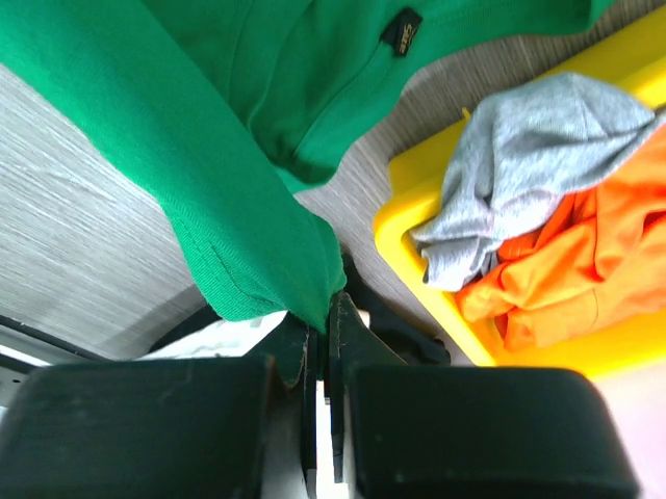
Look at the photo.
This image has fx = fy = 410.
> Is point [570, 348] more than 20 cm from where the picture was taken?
yes
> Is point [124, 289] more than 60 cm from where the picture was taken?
no
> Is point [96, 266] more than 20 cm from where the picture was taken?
yes
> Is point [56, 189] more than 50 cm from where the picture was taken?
no
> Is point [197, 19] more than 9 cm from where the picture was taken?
yes
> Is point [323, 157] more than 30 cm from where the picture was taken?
no
